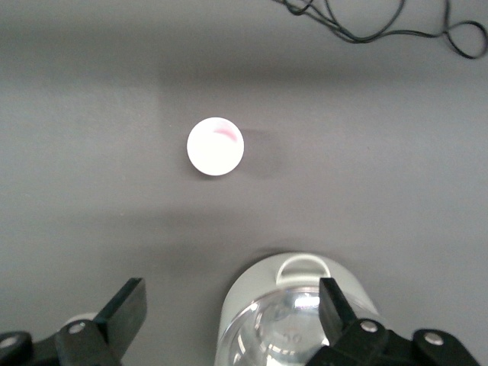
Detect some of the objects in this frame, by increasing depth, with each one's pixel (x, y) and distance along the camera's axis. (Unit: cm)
- black cable: [307, 13]; 45.3 cm
- white ball: [86, 316]; 51.8 cm

